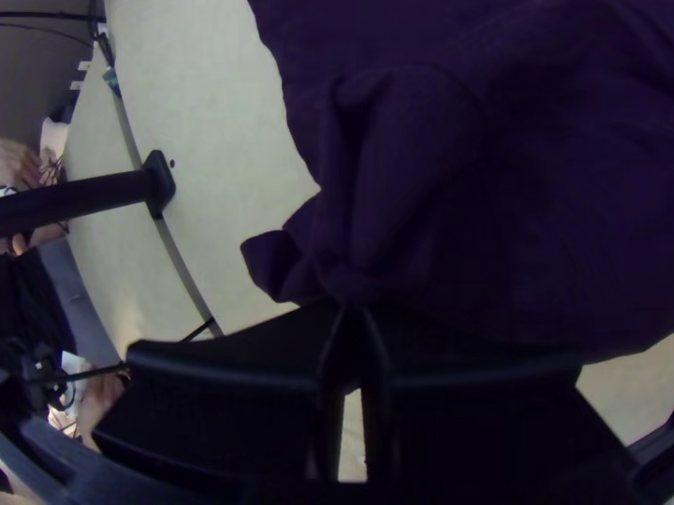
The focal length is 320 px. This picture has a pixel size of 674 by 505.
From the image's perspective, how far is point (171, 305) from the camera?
0.295m

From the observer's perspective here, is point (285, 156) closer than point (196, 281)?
Yes

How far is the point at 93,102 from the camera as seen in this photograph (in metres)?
0.291

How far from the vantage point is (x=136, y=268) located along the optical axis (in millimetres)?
317

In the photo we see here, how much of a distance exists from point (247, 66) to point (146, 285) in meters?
0.261

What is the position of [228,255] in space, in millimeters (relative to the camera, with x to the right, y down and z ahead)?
(-79, 4, 228)

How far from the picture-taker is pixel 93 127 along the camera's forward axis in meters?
0.301

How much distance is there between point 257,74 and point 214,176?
0.255ft

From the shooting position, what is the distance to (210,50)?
0.184 m

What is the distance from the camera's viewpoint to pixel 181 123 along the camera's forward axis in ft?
0.706

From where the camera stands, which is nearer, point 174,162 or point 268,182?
point 268,182

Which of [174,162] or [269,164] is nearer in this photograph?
[269,164]

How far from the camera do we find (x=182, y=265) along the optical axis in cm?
26.2

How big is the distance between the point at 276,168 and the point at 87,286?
0.525 meters

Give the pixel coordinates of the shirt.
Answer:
[543, 205]

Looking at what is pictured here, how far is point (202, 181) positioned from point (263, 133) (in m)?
0.069

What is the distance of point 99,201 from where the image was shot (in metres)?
0.191

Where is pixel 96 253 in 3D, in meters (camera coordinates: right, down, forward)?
(-0.359, 0.014, 0.383)
